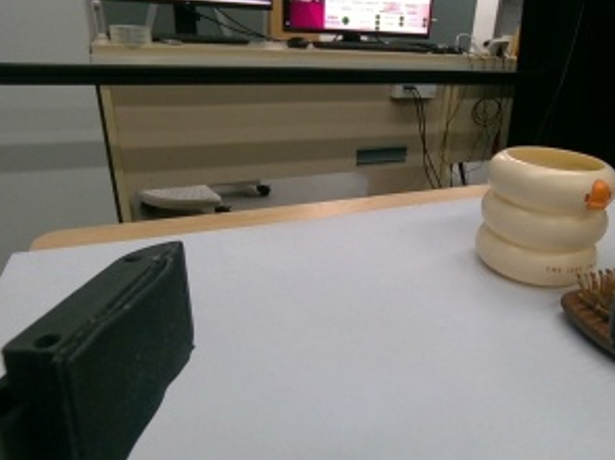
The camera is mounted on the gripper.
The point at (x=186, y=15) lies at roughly 1.74 m from the camera.
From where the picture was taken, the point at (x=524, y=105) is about 1.48 m away.
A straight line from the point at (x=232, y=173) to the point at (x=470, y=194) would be 1.06 m long.
